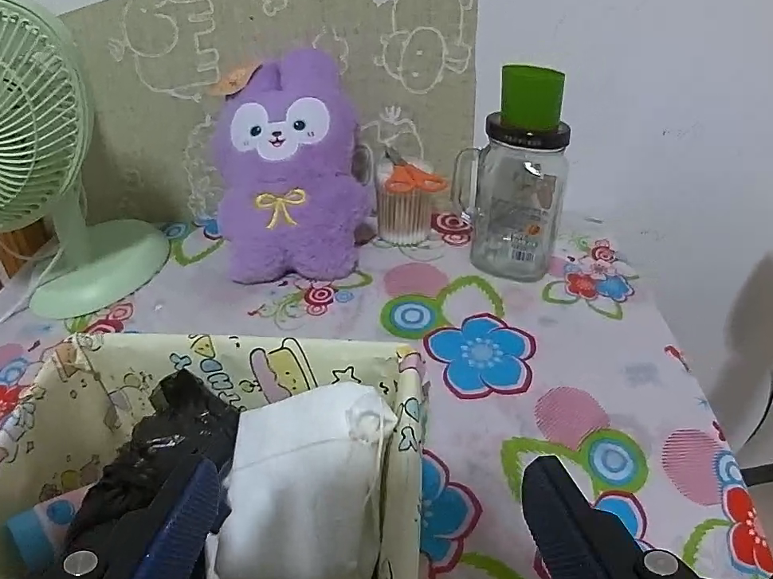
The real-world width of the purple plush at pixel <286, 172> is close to 0.121 m.
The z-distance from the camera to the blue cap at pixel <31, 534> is 0.167 m.
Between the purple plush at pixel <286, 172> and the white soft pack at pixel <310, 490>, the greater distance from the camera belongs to the purple plush.
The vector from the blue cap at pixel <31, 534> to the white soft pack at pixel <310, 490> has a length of 0.132 m.
